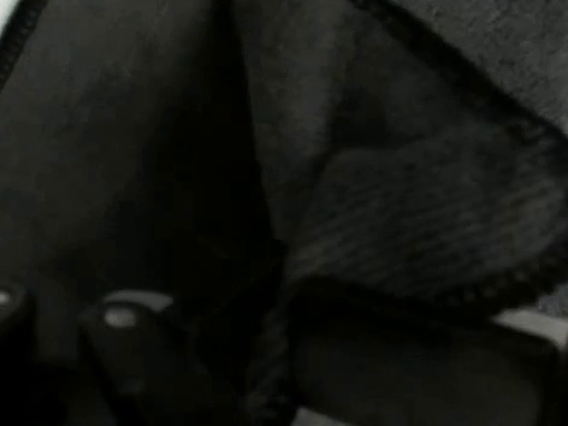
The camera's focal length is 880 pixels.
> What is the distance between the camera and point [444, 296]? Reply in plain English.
Point [444, 296] sits 15.0 cm from the camera.
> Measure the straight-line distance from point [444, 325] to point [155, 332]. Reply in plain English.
Point [155, 332] lies at a distance from point [444, 325] of about 4.4 cm.
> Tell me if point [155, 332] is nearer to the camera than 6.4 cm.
no
